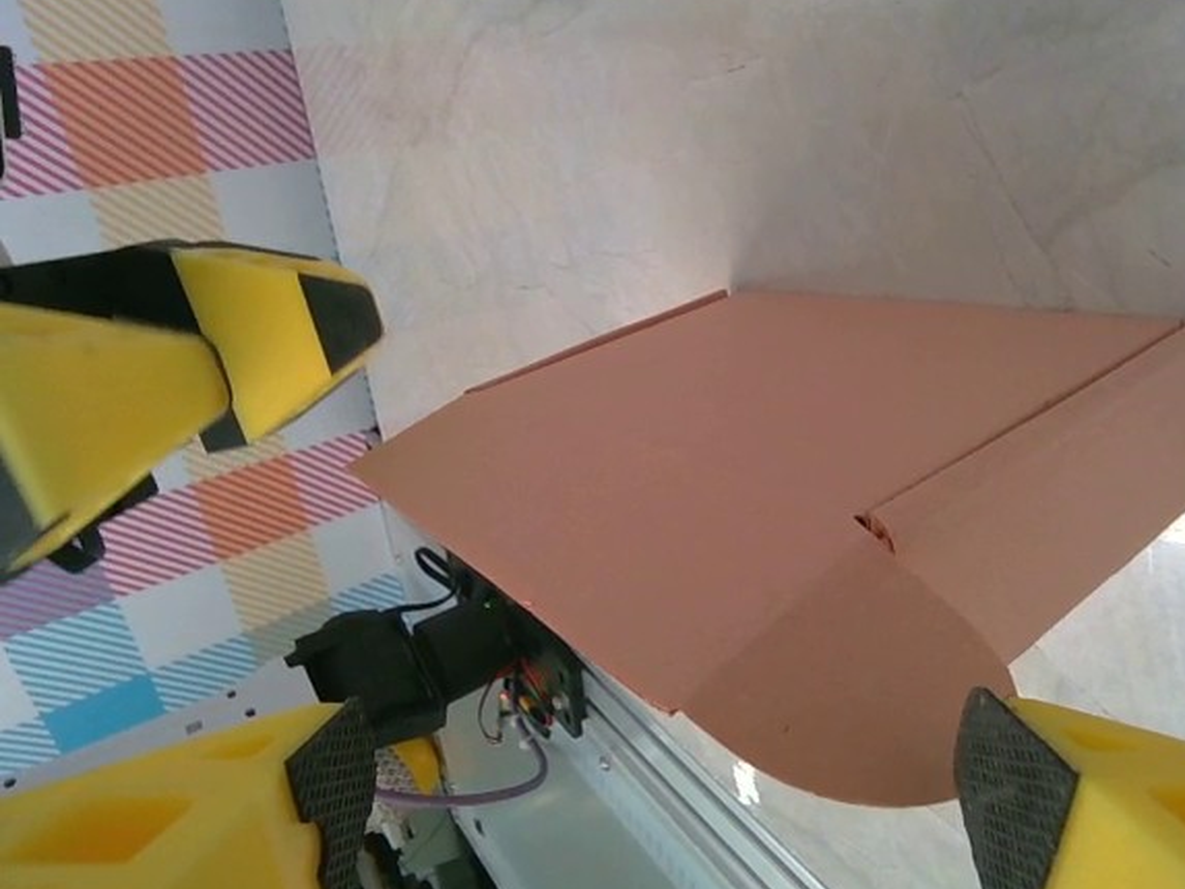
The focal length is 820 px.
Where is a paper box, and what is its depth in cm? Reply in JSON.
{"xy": [801, 515], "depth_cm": 13.2}
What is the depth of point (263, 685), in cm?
49.4
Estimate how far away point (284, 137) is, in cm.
68.4
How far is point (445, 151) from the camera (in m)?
0.443
